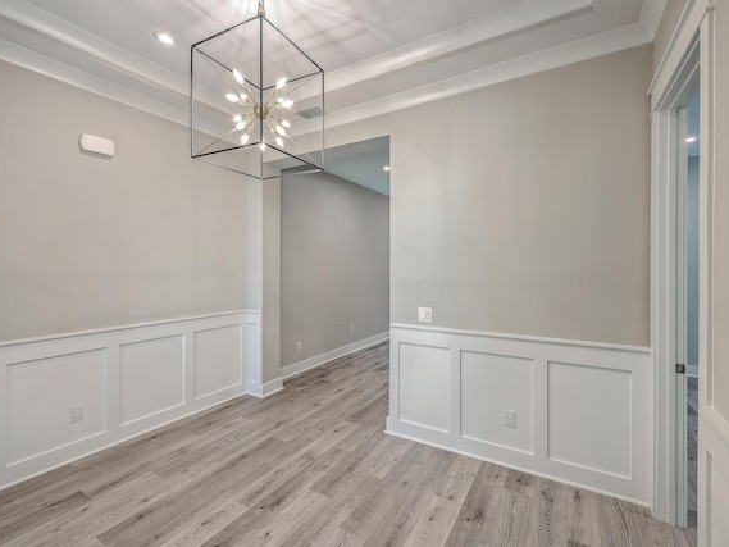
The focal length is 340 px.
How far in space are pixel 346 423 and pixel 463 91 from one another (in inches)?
117

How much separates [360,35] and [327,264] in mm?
3386

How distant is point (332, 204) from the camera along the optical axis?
534 cm

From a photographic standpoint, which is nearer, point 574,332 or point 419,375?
point 574,332

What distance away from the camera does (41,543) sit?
1846 millimetres

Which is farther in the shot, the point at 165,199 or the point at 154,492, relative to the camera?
the point at 165,199

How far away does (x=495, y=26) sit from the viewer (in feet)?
6.93

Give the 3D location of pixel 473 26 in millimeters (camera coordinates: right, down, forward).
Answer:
(699, -1579, 2170)

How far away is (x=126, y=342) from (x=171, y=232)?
1016 millimetres

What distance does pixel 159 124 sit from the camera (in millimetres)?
3132

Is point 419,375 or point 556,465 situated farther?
point 419,375

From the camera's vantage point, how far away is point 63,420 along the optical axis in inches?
102

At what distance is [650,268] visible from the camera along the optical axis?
6.42ft

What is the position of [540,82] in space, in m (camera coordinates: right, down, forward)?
(1.21, -1.31, 2.31)

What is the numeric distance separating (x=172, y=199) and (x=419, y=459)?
10.2ft

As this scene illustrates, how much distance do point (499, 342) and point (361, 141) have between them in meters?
2.08

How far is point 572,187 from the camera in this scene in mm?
2198

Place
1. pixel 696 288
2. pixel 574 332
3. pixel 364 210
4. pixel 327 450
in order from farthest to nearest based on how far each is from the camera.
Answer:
pixel 364 210
pixel 696 288
pixel 327 450
pixel 574 332

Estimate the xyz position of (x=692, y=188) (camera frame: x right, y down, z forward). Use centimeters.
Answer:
(434, -112, 439)

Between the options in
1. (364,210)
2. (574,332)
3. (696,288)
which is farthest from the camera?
(364,210)

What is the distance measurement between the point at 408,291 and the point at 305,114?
1.95m

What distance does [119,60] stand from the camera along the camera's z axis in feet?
8.33

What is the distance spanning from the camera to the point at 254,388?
12.8 feet
